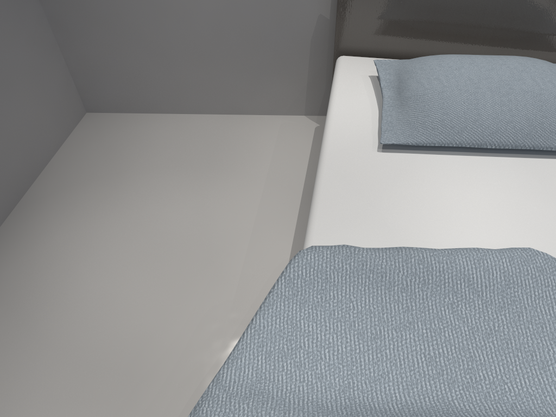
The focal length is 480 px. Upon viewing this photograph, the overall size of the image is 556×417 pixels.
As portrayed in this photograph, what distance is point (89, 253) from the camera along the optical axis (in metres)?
1.87

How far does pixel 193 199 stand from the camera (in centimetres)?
203

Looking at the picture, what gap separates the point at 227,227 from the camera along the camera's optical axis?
193cm

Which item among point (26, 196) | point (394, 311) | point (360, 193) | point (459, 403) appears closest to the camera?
point (459, 403)

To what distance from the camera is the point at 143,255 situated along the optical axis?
6.09 ft

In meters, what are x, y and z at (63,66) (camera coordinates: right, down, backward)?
(-0.98, -0.65, -2.20)

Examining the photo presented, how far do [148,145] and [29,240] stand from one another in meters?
0.67

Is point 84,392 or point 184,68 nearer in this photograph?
point 84,392

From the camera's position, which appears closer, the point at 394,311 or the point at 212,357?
the point at 394,311

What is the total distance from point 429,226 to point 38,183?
1673 mm

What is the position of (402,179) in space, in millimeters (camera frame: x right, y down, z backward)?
(385, -88, -1487)

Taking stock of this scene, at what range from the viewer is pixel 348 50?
6.42 ft

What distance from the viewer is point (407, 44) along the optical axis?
1891 mm

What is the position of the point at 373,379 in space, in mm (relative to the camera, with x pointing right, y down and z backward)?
(210, 377, -1064)

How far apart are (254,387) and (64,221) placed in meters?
1.29

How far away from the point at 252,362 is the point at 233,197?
1.01 metres

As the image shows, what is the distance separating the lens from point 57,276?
71.1 inches

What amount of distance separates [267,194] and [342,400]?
113 centimetres

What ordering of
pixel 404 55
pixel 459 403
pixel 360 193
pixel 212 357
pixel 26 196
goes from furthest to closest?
pixel 26 196 > pixel 404 55 > pixel 212 357 > pixel 360 193 > pixel 459 403

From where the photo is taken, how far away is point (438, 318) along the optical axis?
115 cm

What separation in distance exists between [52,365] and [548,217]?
1605mm

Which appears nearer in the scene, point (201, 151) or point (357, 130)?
point (357, 130)

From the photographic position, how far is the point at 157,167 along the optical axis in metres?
2.16
